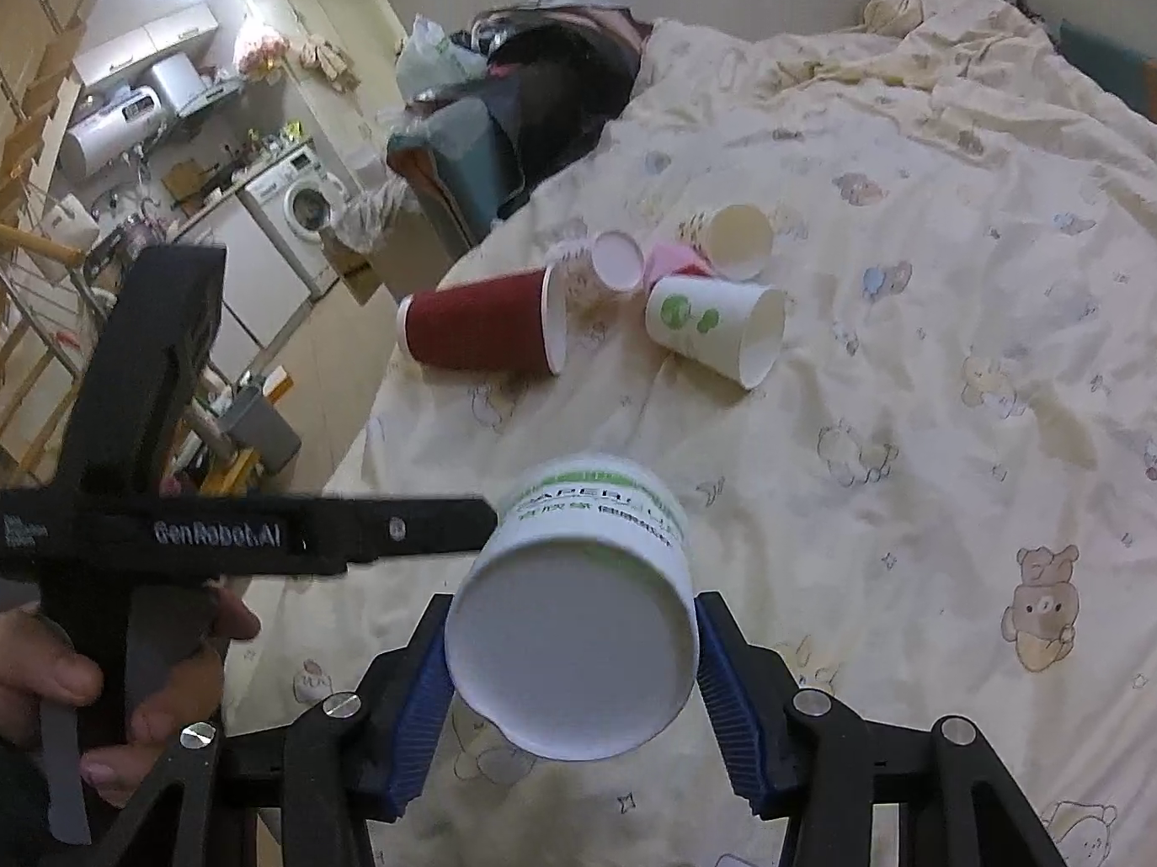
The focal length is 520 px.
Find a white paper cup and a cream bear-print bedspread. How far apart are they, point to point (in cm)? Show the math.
White paper cup: pixel (571, 636), depth: about 9.6 cm
Cream bear-print bedspread: pixel (992, 488), depth: about 22.6 cm
Difference across the image: about 23.9 cm
Depth difference = 22.6 - 9.6 = 13.0 cm
Total distance = sqrt(difference across the image^2 + depth difference^2) = sqrt(23.9^2 + 13.0^2) = 27.2 cm
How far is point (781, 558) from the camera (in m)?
0.253
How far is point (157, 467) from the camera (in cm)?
11.7
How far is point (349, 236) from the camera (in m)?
0.866
